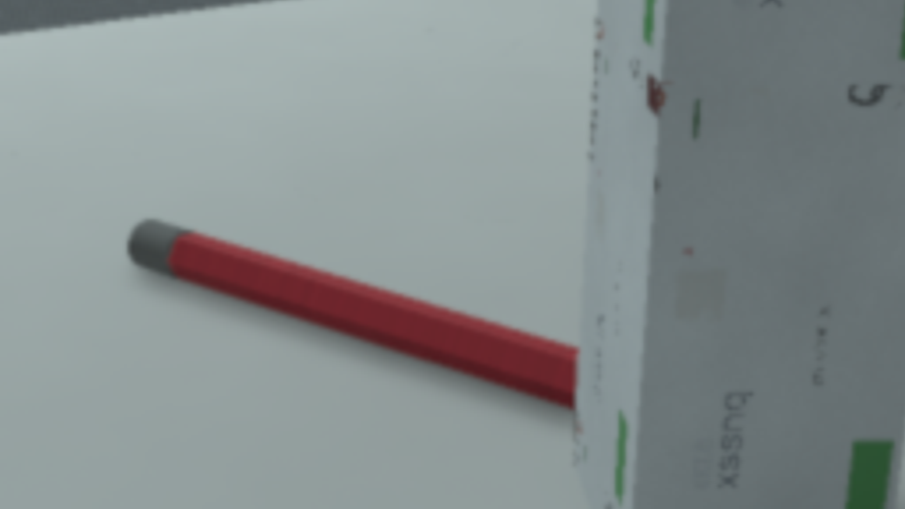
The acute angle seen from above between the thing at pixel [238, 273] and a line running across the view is 39 degrees.
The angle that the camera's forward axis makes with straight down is 71 degrees.
